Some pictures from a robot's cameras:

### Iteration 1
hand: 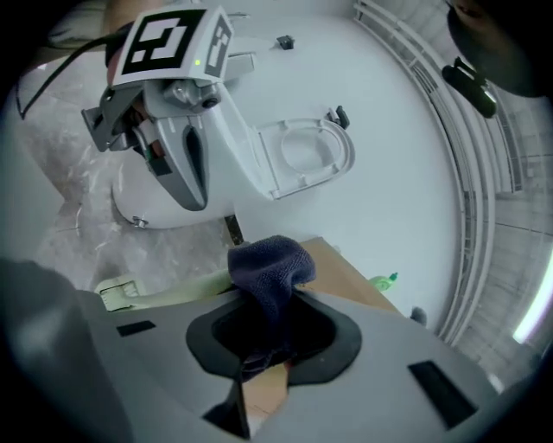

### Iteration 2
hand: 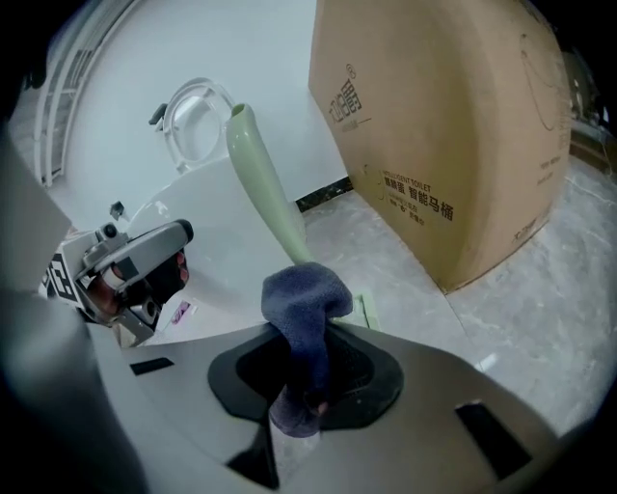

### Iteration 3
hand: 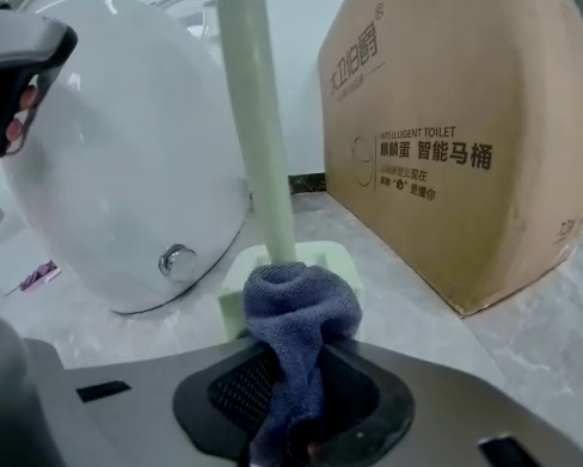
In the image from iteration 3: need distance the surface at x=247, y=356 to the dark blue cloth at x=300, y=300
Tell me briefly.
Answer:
approx 4 cm
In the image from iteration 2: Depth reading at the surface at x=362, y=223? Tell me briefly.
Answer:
58 cm, roughly.
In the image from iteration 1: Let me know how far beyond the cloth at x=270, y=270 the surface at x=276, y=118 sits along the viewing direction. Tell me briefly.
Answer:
About 73 cm.
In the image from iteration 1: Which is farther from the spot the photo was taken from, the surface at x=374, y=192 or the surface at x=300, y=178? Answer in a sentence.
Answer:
The surface at x=374, y=192 is farther.
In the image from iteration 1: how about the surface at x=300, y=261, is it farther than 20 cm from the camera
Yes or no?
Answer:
no
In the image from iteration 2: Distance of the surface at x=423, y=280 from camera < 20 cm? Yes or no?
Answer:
no
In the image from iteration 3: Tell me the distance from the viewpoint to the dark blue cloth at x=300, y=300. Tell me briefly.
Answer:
Roughly 8 cm from the viewpoint.
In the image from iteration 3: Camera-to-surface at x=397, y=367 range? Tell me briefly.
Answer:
Roughly 6 cm.
